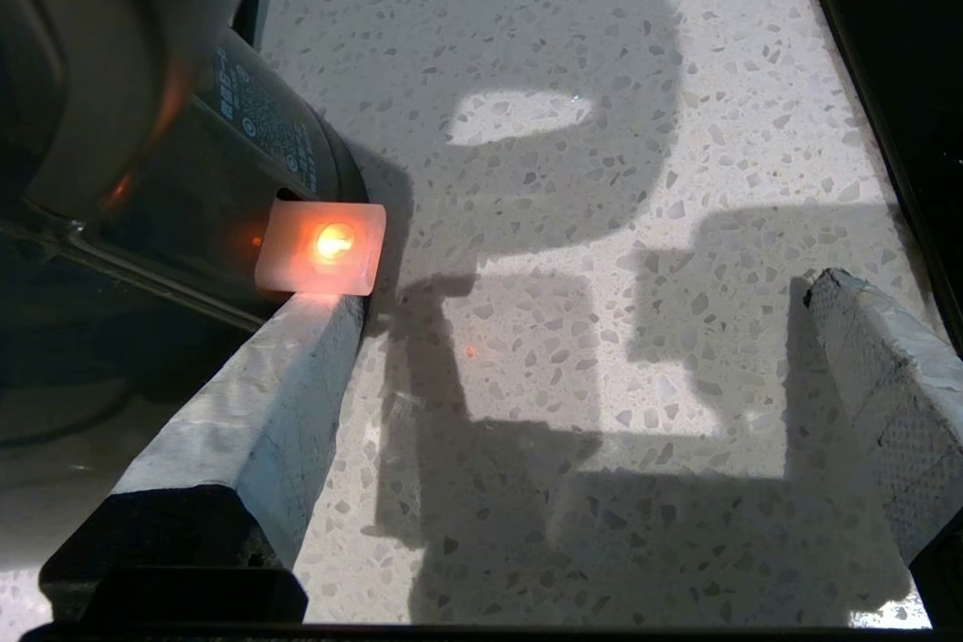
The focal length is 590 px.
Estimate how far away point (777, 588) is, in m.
0.116
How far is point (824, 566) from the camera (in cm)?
11.6
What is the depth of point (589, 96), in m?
0.156
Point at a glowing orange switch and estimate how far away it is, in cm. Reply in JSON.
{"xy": [325, 234], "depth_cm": 10.8}
